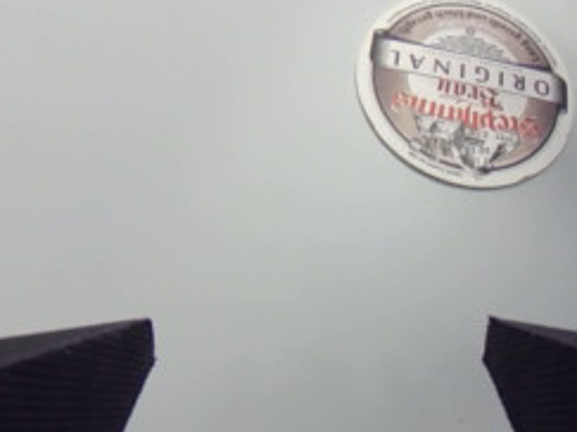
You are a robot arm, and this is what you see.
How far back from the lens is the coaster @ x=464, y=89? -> 0.223 metres
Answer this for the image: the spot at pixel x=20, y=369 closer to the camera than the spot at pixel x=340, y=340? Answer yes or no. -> Yes
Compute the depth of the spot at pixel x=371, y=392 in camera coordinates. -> 0.188 metres
